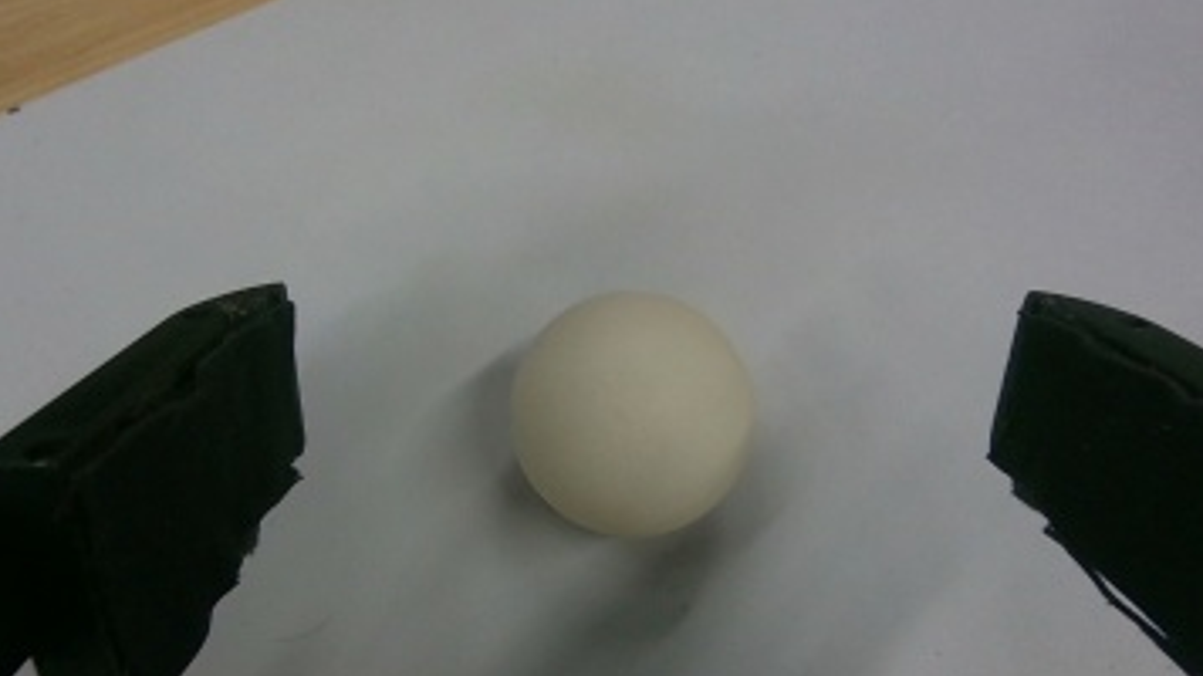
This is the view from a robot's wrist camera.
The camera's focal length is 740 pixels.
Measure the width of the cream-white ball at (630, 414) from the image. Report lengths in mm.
About 38 millimetres.
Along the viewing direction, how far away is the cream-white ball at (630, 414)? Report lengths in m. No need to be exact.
About 0.11 metres.
